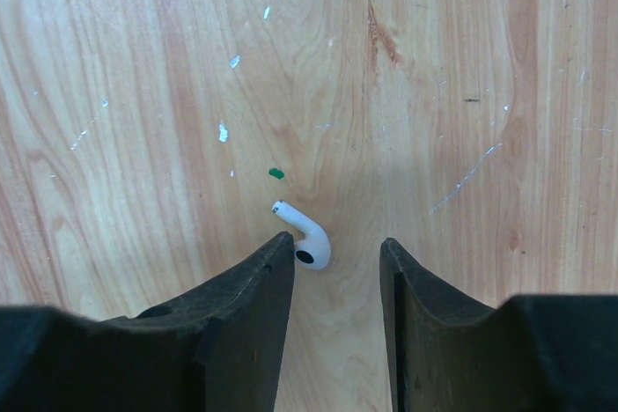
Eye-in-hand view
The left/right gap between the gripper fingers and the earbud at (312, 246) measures 1.0 cm left.
